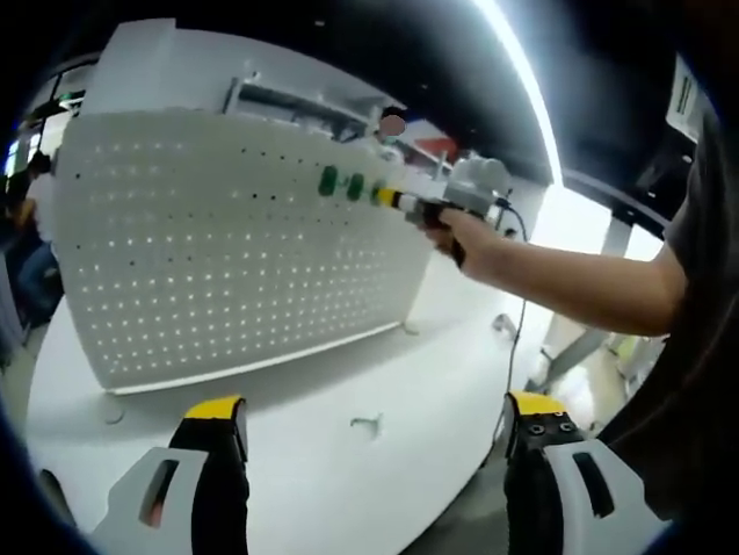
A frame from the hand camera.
The point at (x=301, y=361) vs the point at (x=529, y=190), which is nearer the lens? Answer in a sentence. Of the point at (x=301, y=361) and the point at (x=529, y=190), the camera is closer to the point at (x=301, y=361).
The point at (x=361, y=427) vs the point at (x=369, y=454), which is nearer the lens? Answer in a sentence. Of the point at (x=361, y=427) and the point at (x=369, y=454), the camera is closer to the point at (x=369, y=454).
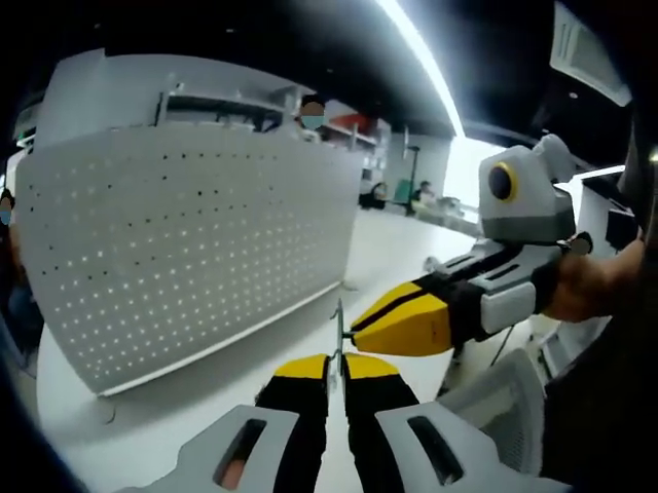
The point at (x=263, y=189) vs the point at (x=377, y=332), which is nearer the lens? Answer in a sentence. Of the point at (x=263, y=189) and the point at (x=377, y=332), the camera is closer to the point at (x=377, y=332).
The point at (x=433, y=179) vs the point at (x=302, y=234), which is nearer the lens? Answer in a sentence. Of the point at (x=433, y=179) and the point at (x=302, y=234), the camera is closer to the point at (x=302, y=234).
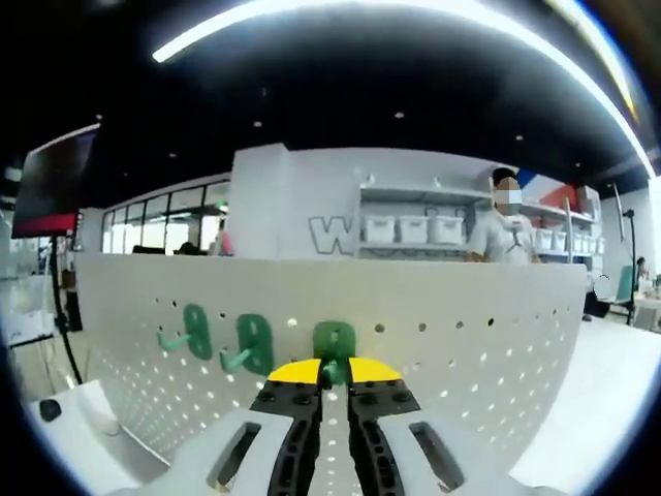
The point at (x=252, y=90) vs the point at (x=430, y=373), which is nearer the lens? Answer in a sentence. Of the point at (x=252, y=90) and the point at (x=430, y=373), the camera is closer to the point at (x=430, y=373).
The point at (x=234, y=189) vs the point at (x=425, y=223), which is nearer the lens? Answer in a sentence. Of the point at (x=234, y=189) and the point at (x=425, y=223), the camera is closer to the point at (x=425, y=223).
